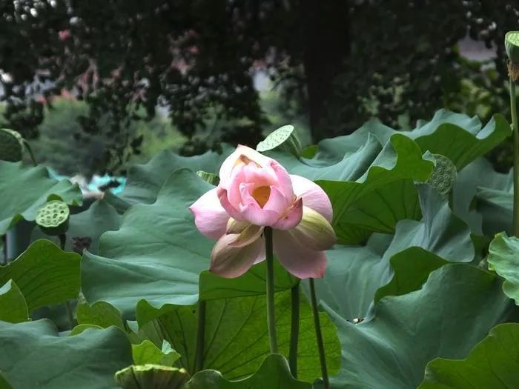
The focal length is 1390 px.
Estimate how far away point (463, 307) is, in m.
2.138
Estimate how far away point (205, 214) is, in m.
1.956
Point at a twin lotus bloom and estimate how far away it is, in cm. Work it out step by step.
Position in the image: (260, 209)
Endpoints: (204, 194), (331, 244)
Size in pixels = √((331 - 204)² + (244 - 194)²) = 136 px
True size ≈ 18.9 cm
Distance = focal length × true size / size in pixels = 1390 × 18.9 / 136 = 193.2 cm
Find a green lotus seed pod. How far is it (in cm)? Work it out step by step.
Position in the image: (282, 141)
Endpoints: (258, 143), (298, 140)
Size in pixels = √((298 - 258)² + (143 - 140)²) = 40 px
True size ≈ 7.2 cm
Distance = focal length × true size / size in pixels = 1390 × 7.2 / 40 = 250.2 cm
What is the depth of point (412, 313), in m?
2.147
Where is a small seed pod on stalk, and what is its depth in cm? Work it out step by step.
Position in the image: (53, 218)
Endpoints: (50, 235), (58, 200)
Size in pixels = √((58 - 50)² + (235 - 200)²) = 36 px
True size ≈ 6.8 cm
Distance = focal length × true size / size in pixels = 1390 × 6.8 / 36 = 262.6 cm
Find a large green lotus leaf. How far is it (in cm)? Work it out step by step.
Position in the image: (164, 255)
Endpoints: (84, 258), (295, 278)
Size in pixels = √((295 - 84)² + (278 - 258)²) = 212 px
True size ≈ 35.8 cm
Distance = focal length × true size / size in pixels = 1390 × 35.8 / 212 = 234.7 cm
